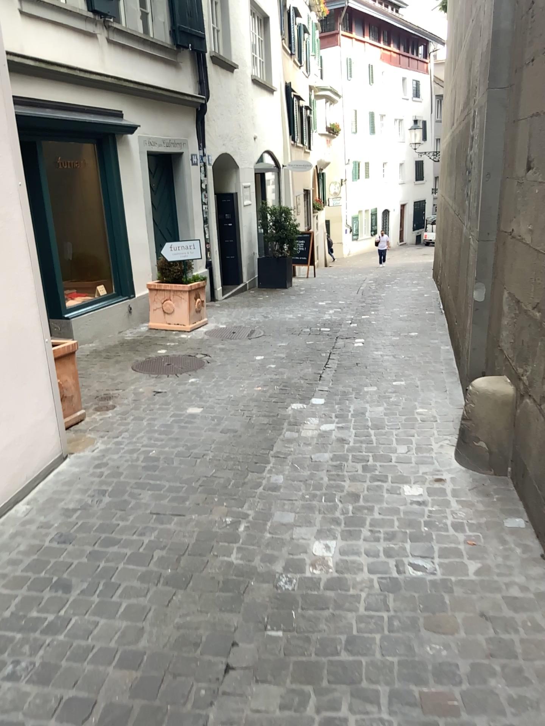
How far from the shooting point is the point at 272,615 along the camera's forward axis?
2191 mm

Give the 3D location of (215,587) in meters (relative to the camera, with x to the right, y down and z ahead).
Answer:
(-0.22, 0.91, 2.36)

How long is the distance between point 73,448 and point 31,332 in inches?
34.2

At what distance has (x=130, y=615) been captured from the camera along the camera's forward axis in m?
2.20

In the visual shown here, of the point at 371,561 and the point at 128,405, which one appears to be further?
the point at 128,405

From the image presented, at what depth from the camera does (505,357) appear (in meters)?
3.52

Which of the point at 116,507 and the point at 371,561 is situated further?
the point at 116,507

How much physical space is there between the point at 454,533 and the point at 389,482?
0.56m

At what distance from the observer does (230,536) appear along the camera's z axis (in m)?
2.72

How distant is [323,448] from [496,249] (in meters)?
1.57

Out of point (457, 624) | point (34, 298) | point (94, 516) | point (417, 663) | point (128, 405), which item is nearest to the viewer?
point (417, 663)

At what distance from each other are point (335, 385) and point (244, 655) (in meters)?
2.98

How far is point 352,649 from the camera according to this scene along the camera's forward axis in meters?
2.01

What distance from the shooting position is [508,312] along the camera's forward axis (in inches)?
137

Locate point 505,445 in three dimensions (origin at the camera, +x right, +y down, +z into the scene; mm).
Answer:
(1214, 469, 3135)

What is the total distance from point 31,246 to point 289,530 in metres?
1.95

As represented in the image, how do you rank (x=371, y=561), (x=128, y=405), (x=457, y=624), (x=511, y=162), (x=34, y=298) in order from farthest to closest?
(x=128, y=405) > (x=511, y=162) > (x=34, y=298) > (x=371, y=561) > (x=457, y=624)

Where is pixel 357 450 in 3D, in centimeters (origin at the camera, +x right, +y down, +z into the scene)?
(51, 57, 357)

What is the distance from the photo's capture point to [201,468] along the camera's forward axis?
342 cm

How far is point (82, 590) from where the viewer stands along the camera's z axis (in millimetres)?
2342

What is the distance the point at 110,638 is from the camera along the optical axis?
2.08 m

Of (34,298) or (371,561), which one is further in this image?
(34,298)

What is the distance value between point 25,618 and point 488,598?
66.2 inches
